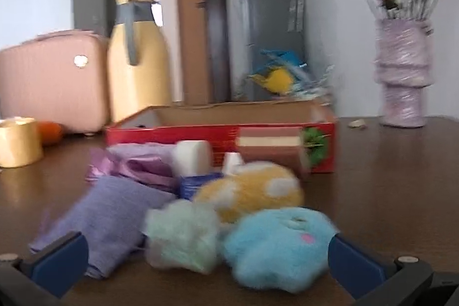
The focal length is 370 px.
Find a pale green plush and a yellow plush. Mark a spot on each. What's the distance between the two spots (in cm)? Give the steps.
Pale green plush: pixel (181, 237), depth ~ 28.2 cm
Yellow plush: pixel (251, 190), depth ~ 33.3 cm
Offset across the image ~ 6.7 cm
Depth offset = 33.3 - 28.2 = 5.1 cm
Distance = sqrt(offset across the image**2 + depth offset**2) = sqrt(6.7**2 + 5.1**2) = 8.4 cm
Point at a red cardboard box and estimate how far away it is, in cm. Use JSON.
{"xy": [189, 133], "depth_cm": 51.0}
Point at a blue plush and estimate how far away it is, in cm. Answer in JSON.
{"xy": [278, 247], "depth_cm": 26.1}
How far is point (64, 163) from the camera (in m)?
0.63
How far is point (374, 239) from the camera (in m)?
0.31
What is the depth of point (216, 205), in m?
0.32
